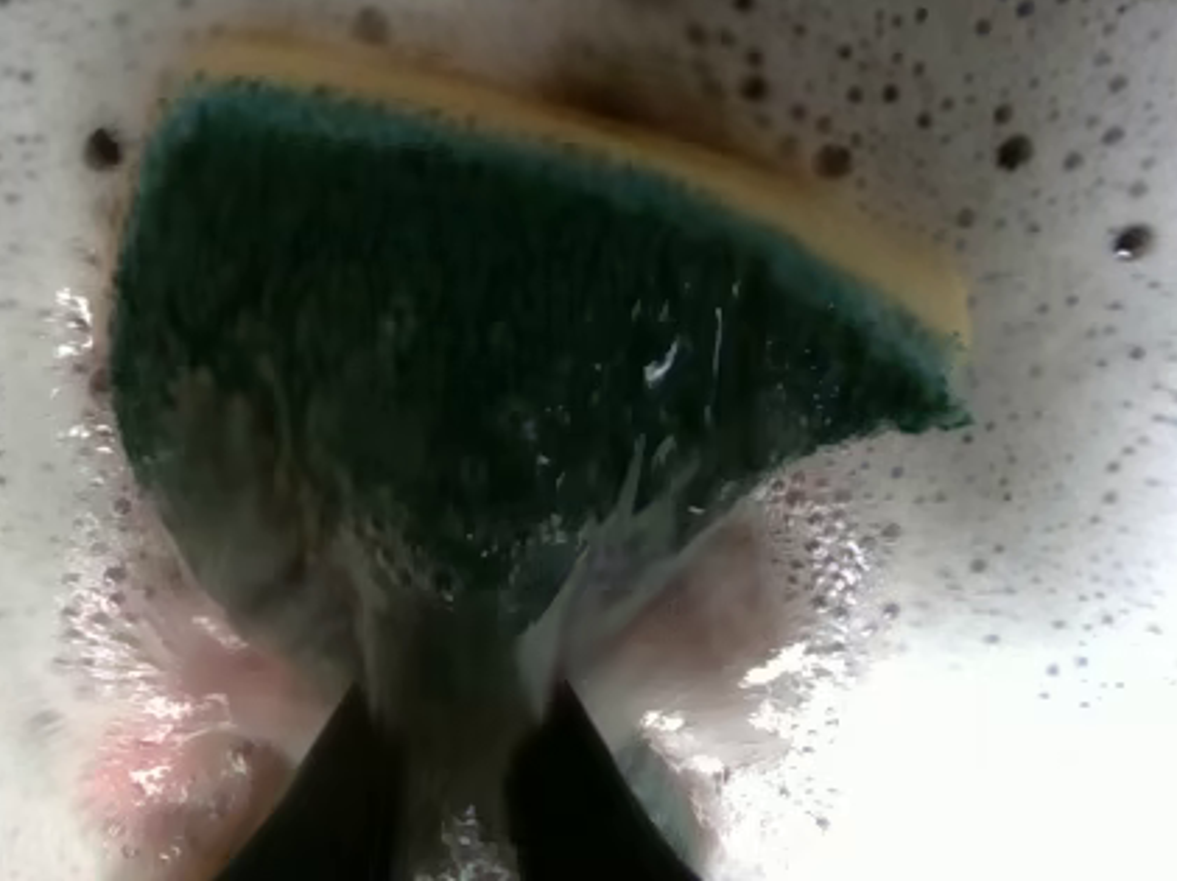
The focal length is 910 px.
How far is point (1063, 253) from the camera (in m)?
0.08
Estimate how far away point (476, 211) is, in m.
0.07
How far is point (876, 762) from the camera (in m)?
0.10
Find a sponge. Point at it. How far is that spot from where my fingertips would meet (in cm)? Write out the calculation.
Where the fingertips would meet: pixel (449, 700), depth: about 9.5 cm
Sponge: pixel (493, 323), depth: about 7.6 cm
Forward = object depth - fingertip depth = 7.6 - 9.5 = -1.9 cm
Right of the fingertips: about 0.4 cm
Down from the fingertips: about -3.8 cm
Distance = sqrt(forward^2 + right^2 + down^2) = sqrt((-1.9)^2 + 0.4^2 + (-3.8)^2) = 4.3 cm
